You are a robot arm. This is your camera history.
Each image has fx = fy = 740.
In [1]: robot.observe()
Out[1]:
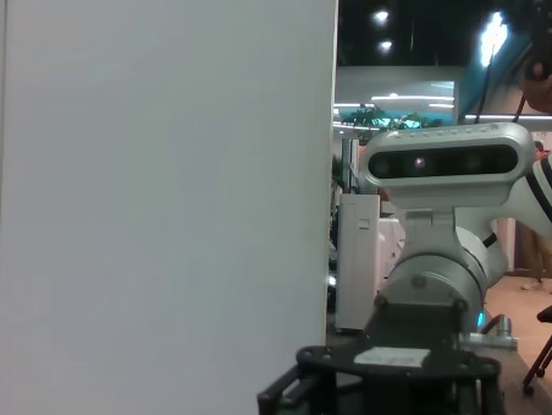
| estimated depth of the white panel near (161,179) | 31.8 in |
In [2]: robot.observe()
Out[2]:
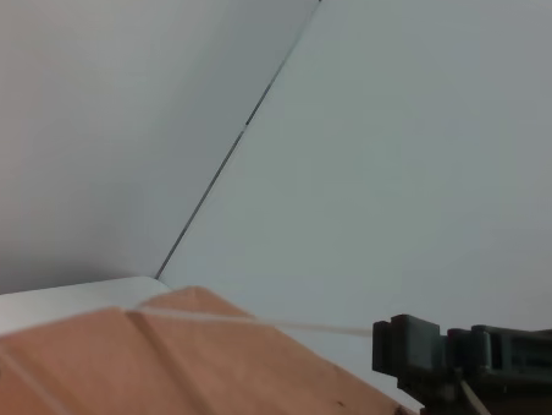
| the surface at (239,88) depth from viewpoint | 31.7 in |
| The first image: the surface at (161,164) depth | 31.8 in |
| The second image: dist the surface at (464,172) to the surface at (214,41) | 11.0 in |
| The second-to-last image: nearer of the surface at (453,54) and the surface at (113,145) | the surface at (113,145) |
